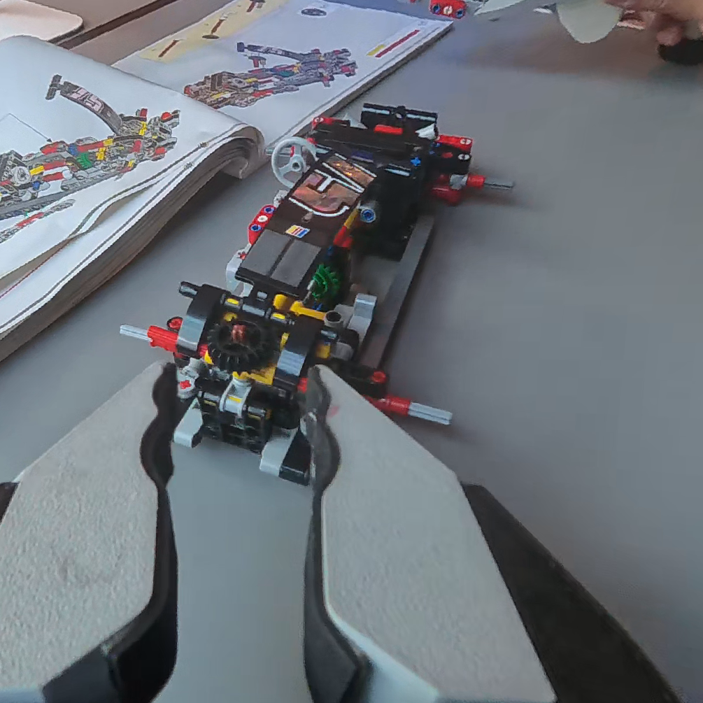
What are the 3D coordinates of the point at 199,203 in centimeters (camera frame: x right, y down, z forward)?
(-9.1, -8.4, 32.7)

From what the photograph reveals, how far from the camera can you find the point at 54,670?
0.182ft

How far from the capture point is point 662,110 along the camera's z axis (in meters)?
0.418

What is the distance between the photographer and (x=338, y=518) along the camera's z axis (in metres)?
0.085

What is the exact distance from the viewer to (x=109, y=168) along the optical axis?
315 mm

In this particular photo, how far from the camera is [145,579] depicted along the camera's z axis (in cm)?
6.9

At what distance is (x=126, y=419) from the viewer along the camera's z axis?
0.334 ft

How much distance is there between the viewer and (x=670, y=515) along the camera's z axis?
0.206 metres

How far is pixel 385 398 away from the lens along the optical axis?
20.8 cm

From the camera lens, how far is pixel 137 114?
0.344 metres

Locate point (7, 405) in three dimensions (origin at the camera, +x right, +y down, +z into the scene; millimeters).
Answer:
(-146, 22, 213)

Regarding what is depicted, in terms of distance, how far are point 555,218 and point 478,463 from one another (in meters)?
0.167

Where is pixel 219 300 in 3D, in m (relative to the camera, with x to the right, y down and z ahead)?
(-0.045, -0.016, 0.184)
